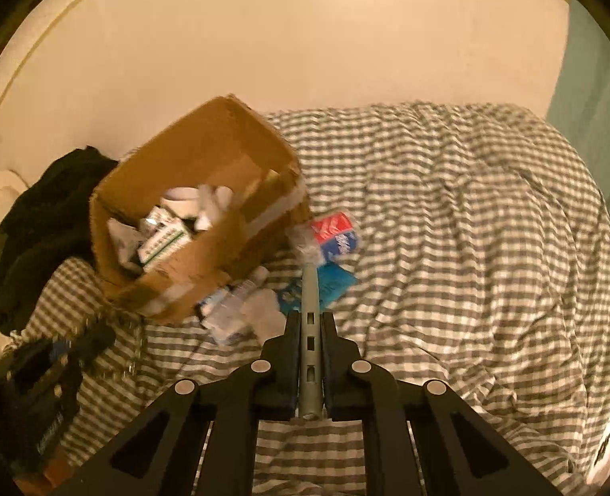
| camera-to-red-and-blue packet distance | 31.0 centimetres. |
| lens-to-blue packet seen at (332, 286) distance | 29.9 centimetres. |
